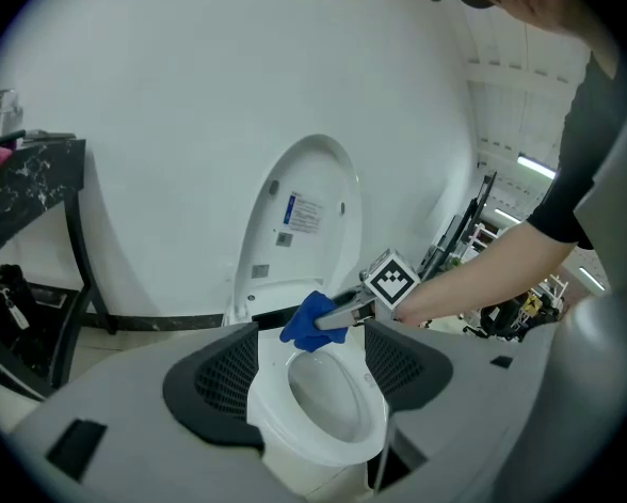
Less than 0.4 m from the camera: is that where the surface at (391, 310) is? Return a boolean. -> True
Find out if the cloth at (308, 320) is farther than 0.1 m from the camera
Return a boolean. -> True
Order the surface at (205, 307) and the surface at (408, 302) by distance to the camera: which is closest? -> It's the surface at (408, 302).
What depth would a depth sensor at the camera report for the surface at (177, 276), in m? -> 0.522 m or so.
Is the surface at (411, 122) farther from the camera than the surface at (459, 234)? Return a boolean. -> False
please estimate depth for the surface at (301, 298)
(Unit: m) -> Looks like 0.522 m.
